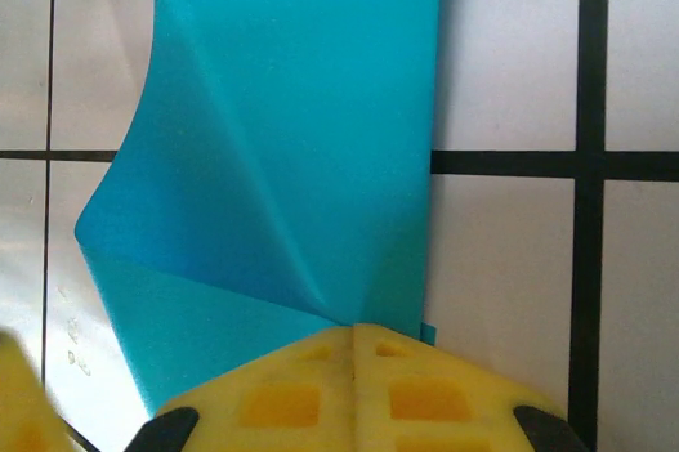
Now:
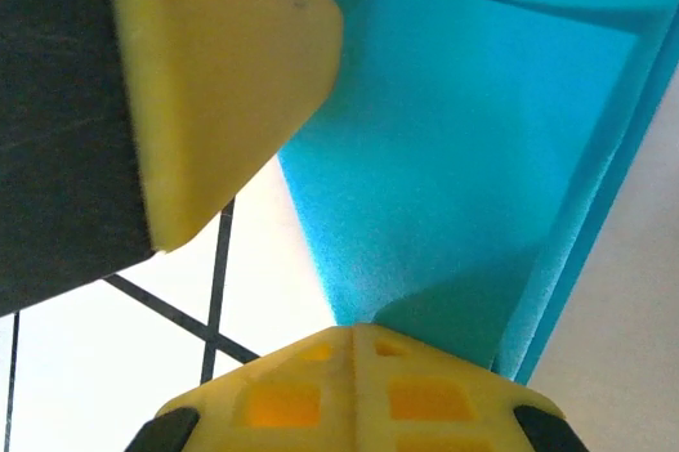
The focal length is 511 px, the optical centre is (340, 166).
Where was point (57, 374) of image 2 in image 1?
out of view
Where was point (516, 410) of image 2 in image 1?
on the gripper
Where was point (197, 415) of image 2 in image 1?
on the gripper
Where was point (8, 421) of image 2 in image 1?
out of view
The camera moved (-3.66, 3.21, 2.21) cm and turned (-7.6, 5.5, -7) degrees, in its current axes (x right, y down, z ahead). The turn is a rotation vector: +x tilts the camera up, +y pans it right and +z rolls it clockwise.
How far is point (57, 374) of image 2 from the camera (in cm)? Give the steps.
Same point in image 1: out of view, so can't triangulate
Depth by eye ≈ 16.4 cm
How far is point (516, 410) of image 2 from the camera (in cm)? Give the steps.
Same point in image 1: it moves with the camera, so can't triangulate
Depth by eye ≈ 6.2 cm
